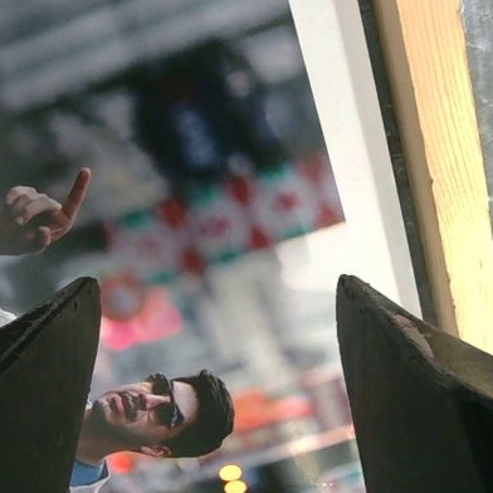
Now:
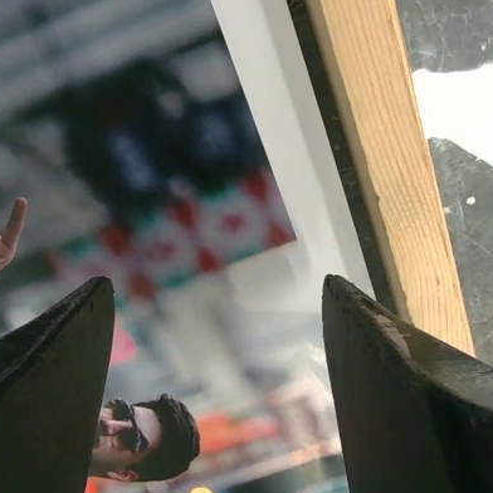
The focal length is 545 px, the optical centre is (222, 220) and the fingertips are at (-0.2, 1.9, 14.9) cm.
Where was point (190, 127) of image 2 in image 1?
[254, 107]
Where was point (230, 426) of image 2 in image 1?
[265, 405]
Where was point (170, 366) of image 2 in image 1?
[212, 342]
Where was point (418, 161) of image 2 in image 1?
[471, 147]
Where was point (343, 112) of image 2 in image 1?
[401, 98]
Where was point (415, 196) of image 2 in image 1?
[467, 181]
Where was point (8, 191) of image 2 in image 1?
[73, 162]
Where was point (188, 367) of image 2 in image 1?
[229, 344]
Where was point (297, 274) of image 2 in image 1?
[343, 255]
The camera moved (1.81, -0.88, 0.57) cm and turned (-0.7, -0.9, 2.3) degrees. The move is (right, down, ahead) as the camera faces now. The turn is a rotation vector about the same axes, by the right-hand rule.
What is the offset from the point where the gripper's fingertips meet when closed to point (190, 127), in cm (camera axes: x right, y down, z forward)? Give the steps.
Same point in image 1: (254, 107)
Lens distortion: small
With the camera's turn undone = (254, 107) rotated by (0.7, 0.9, -2.3) degrees = (258, 99)
Parallax in x = 258 - 190 = 68 px
Pixels from centre = 258 - 222 = 36 px
Depth = (focal length · move right - pixels from centre · move ahead) / parallax = (545 · 1.81 - 36 · 0.57) / 68 = (986.45 - 20.52) / 68 = 965.93 / 68 = 14.2 cm
Right of the camera = (x - centre x) · depth / focal length = (190 - 222) · 14.2 / 545 = -0.8 cm
Down from the camera = (y - centre y) · depth / focal length = (127 - 220) · 14.2 / 545 = -2.4 cm
From the fingertips = (right, down, depth) - fingertips = (-0.8, -2.4, 14.2) - (-0.2, 1.9, 14.9) = (-0.6, -4.3, -0.7) cm
Would closing now pinch that exact spot? no
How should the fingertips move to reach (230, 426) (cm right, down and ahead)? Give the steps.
Same point in image 1: (265, 405)
Lens distortion: small
With the camera's turn undone = (265, 405) rotated by (0.7, 0.9, -2.3) degrees = (281, 396)
Parallax in x = 281 - 230 = 51 px
Pixels from centre = 281 - 222 = 59 px
Depth = (focal length · move right - pixels from centre · move ahead) / parallax = (545 · 1.81 - 59 · 0.57) / 51 = (986.45 - 33.63) / 51 = 952.82 / 51 = 18.7 cm
Right of the camera = (x - centre x) · depth / focal length = (230 - 222) · 18.7 / 545 = 0.3 cm
Down from the camera = (y - centre y) · depth / focal length = (426 - 220) · 18.7 / 545 = 7.1 cm
From the fingertips = (right, down, depth) - fingertips = (0.3, 7.1, 18.7) - (-0.2, 1.9, 14.9) = (0.5, 5.2, 3.8) cm
Would closing now pinch that exact spot? no
